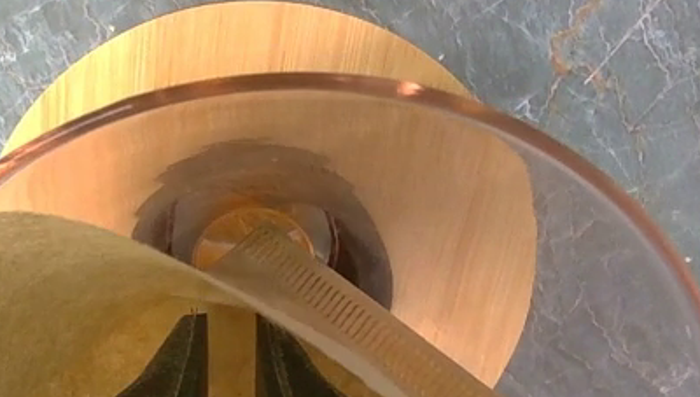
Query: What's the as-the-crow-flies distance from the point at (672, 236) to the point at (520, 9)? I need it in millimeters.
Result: Estimated: 117 millimetres.
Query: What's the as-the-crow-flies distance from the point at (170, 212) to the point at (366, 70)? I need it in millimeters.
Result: Estimated: 49 millimetres.
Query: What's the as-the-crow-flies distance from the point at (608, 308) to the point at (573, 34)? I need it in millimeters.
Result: Estimated: 117 millimetres.
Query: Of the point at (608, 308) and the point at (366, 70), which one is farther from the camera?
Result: Probably the point at (608, 308).
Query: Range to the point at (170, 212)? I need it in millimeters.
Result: Roughly 156 millimetres from the viewpoint.
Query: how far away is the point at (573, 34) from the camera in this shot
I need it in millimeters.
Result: The point at (573, 34) sits about 301 millimetres away.
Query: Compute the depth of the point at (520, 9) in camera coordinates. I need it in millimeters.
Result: 295 millimetres from the camera.
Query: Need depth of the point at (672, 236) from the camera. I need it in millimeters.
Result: Around 332 millimetres.
